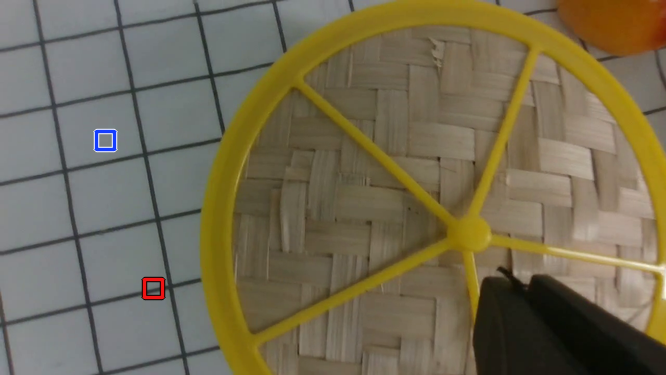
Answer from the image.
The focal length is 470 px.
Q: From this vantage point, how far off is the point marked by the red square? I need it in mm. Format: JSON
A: {"answer_mm": 286}
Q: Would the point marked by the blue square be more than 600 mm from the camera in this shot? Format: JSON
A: {"answer": false}
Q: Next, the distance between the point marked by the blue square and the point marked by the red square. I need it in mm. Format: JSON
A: {"answer_mm": 96}
